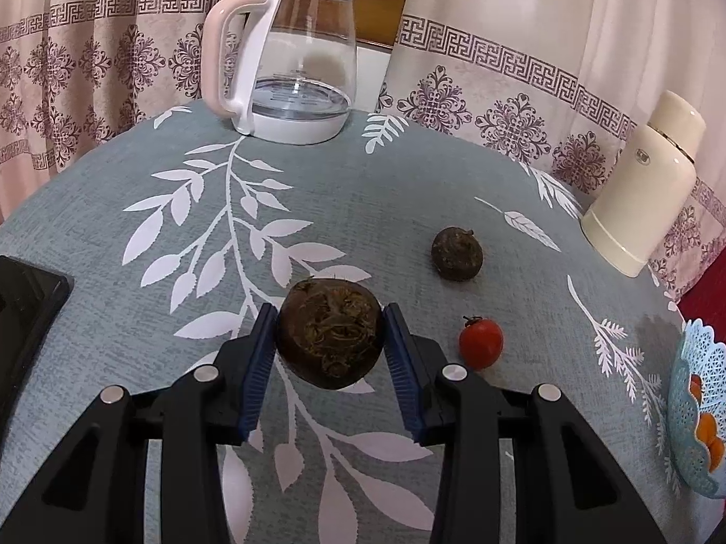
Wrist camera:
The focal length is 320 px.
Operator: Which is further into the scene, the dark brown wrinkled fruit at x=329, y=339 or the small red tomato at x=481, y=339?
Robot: the small red tomato
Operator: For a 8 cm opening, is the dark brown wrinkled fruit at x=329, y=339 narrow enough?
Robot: yes
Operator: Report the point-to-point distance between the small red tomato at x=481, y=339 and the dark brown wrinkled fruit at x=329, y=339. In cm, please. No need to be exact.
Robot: about 11 cm
